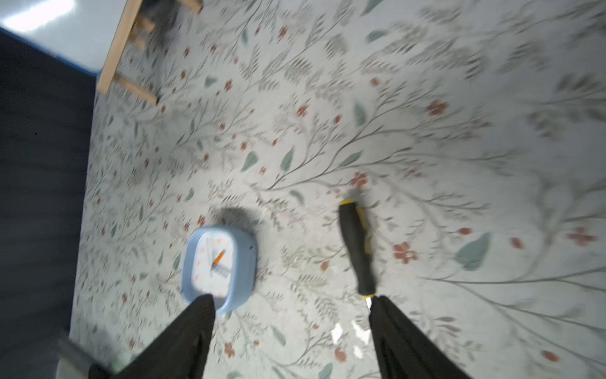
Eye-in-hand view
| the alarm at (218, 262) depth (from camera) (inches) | 11 |
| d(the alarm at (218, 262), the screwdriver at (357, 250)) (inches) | 7 |
